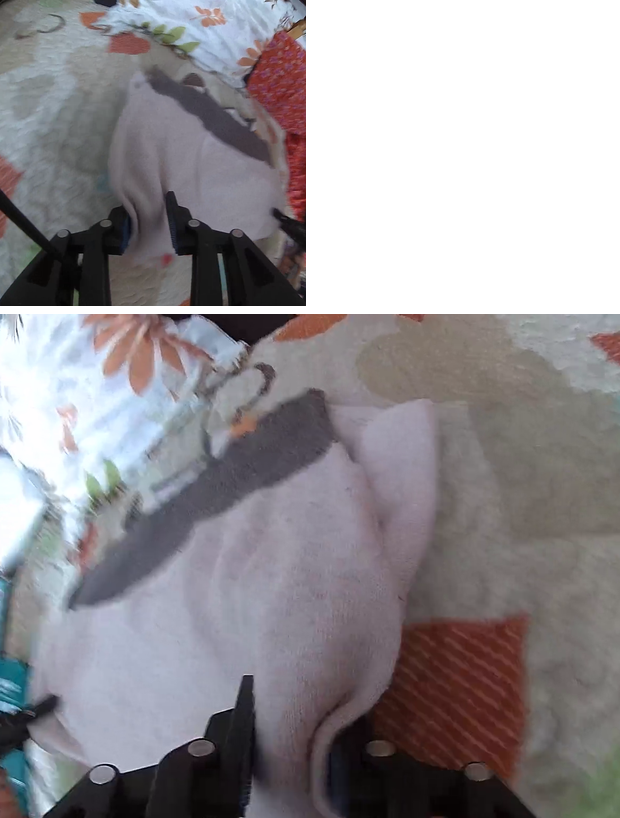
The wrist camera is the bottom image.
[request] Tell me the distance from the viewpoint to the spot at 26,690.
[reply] 43.3 centimeters
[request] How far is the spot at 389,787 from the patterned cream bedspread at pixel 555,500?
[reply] 13.5 centimeters
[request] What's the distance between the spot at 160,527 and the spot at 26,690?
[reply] 55.4 centimeters
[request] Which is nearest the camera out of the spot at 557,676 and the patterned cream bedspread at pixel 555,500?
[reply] the spot at 557,676
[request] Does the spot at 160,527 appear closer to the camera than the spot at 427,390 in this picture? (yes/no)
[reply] no
